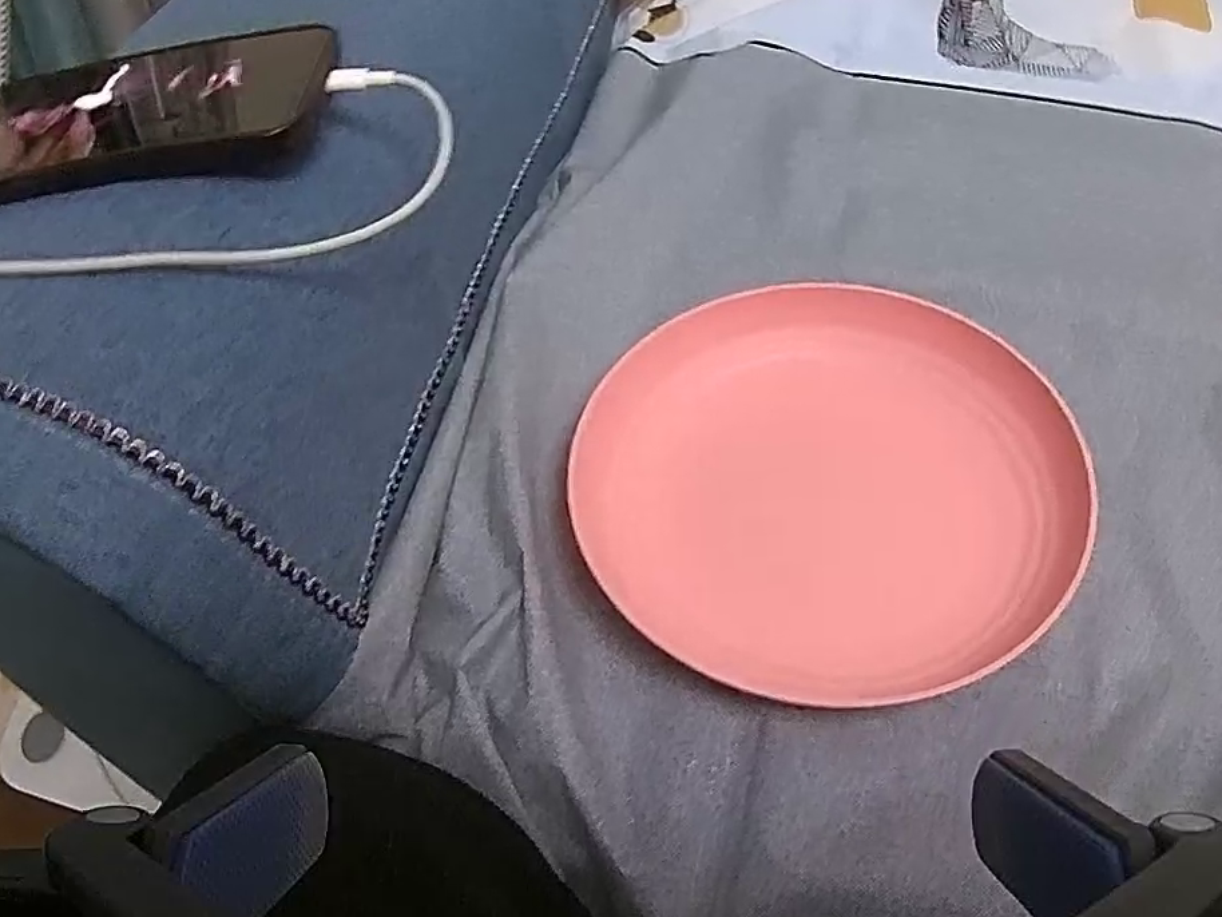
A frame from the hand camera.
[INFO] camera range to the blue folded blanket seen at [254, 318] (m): 0.29
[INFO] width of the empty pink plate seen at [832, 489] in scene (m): 0.20
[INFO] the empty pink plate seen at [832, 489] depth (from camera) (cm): 38
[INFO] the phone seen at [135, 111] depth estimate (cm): 30
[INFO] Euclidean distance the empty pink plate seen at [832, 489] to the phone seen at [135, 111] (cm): 30
